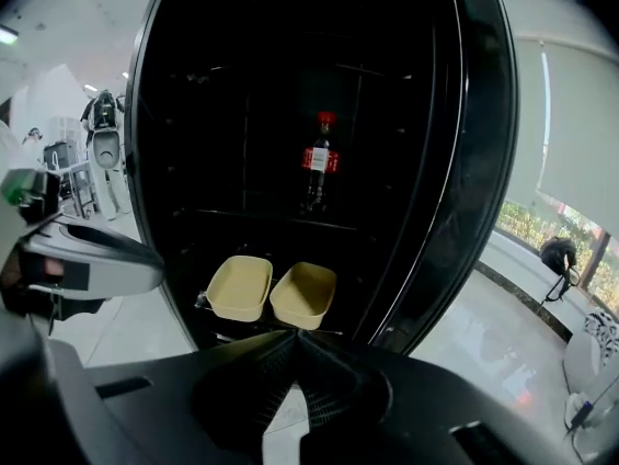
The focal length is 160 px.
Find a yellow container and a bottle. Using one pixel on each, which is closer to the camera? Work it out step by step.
Yellow container: at (238, 288), depth ~ 34.5 cm
Bottle: at (321, 160), depth ~ 20.9 cm
Compare the depths: 20.9 < 34.5
Closer to the camera: bottle
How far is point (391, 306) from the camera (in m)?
0.144
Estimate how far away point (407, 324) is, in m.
0.136
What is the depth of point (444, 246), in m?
0.097
